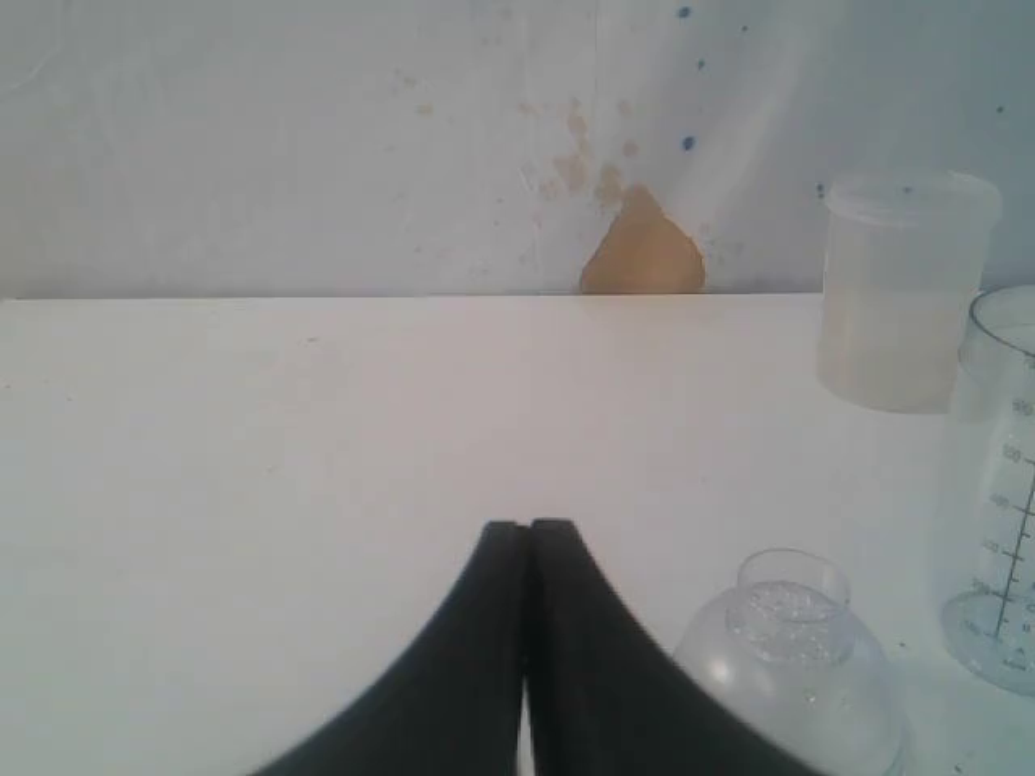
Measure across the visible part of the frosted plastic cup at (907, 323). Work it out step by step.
Physical span ≈ 15.2 cm
Endpoints: (902, 411), (916, 172)
Apparent span = √((916 - 902)² + (411 - 172)²) = 239 px
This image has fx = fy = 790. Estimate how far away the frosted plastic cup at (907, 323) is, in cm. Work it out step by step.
Distance = focal length · physical span / apparent span = 790 · 15.2 / 239 = 50.2 cm
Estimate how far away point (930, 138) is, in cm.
62.5
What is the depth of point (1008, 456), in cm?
29.3
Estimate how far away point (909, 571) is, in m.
0.391
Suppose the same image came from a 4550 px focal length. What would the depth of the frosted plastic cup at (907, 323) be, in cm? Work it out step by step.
Distance = focal length · physical span / apparent span = 4550 · 15.2 / 239 = 289.4 cm
